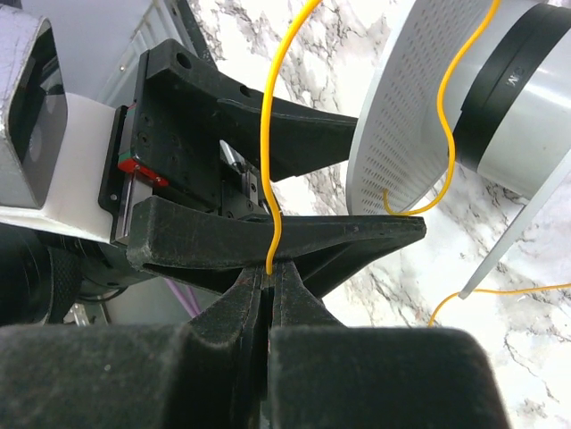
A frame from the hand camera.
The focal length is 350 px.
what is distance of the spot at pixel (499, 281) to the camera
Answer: 27.7 centimeters
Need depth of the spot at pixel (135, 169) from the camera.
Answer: 13.2 centimeters
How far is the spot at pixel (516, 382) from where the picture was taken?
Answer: 27.6 centimeters
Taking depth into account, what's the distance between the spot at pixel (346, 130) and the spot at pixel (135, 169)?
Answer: 10.2 centimeters
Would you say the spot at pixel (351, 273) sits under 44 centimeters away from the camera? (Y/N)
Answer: Y
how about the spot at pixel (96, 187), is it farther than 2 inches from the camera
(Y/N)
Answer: Y
